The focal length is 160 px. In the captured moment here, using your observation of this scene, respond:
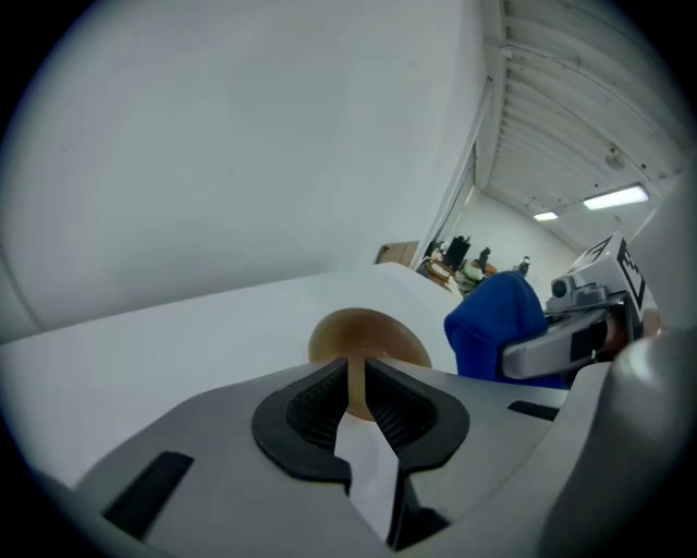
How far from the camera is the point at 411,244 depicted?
1129 mm

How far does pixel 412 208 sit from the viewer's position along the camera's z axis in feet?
2.786

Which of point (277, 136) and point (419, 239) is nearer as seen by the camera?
point (277, 136)

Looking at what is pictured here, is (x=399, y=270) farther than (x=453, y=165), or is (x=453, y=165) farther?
(x=453, y=165)

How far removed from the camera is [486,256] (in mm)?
3689

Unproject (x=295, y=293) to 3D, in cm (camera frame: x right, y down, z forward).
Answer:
(-9.3, 2.7, 26.4)

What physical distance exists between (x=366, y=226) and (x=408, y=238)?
1.875ft

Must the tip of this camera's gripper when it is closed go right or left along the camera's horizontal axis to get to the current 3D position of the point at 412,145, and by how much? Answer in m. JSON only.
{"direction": "right", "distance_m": 0.226}

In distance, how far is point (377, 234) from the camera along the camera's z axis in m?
0.703

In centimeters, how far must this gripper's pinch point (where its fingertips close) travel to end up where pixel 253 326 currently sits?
15.6

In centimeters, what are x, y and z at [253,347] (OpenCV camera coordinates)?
(-11.4, 8.1, 16.5)

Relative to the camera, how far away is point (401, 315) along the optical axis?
11.96 inches

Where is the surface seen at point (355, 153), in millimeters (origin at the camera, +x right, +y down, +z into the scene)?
(10, -322, 367)

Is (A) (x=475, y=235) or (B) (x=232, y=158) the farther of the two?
(A) (x=475, y=235)

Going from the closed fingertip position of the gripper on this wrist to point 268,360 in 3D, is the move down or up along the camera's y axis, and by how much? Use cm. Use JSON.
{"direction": "down", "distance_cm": 3.8}

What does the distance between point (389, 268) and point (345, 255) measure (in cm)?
19.7

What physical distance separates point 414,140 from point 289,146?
0.524 meters

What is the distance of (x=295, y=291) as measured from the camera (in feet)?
0.880

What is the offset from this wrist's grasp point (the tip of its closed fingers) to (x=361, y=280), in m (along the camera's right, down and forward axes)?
(0.013, -0.046, 0.258)

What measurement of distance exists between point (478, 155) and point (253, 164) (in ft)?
11.914

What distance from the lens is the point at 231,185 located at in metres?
0.219

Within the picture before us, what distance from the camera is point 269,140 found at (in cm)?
21.7

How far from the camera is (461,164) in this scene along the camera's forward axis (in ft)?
3.609

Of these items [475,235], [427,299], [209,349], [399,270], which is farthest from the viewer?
[475,235]

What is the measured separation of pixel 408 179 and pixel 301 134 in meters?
0.550

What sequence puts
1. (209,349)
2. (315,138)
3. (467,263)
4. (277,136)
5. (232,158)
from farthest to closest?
(467,263), (315,138), (277,136), (232,158), (209,349)

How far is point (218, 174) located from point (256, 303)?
21.5cm
